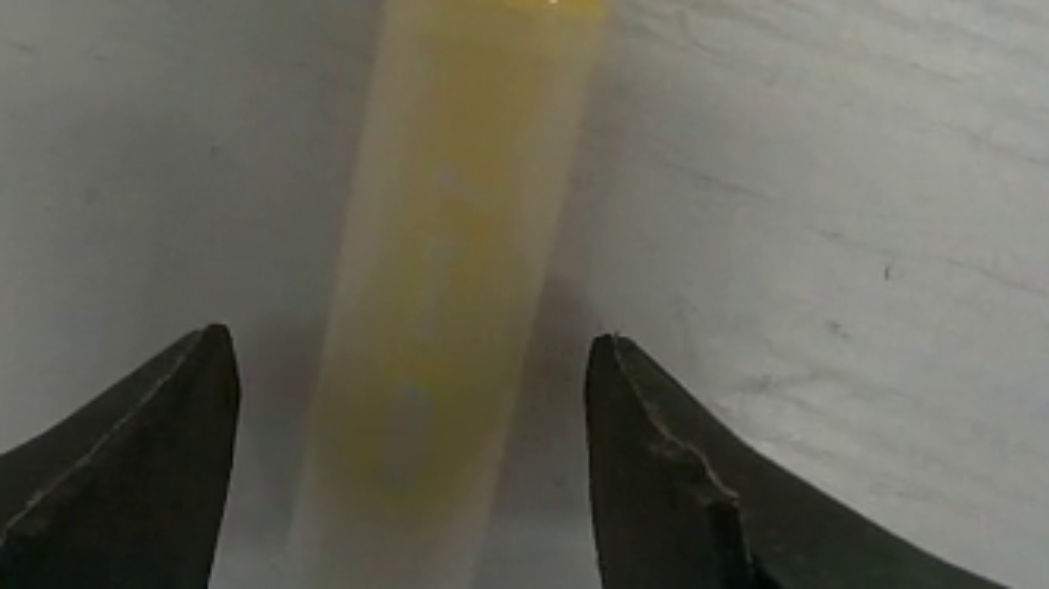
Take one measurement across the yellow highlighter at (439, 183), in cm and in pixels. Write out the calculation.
Physical span ~ 2.4 cm
Opposite edges: (357, 167), (557, 207)
Span in the image = sqrt((557 - 357)**2 + (207 - 167)**2) = 204 px
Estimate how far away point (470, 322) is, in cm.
14.1
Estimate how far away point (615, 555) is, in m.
0.123
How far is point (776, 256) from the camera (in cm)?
14.9
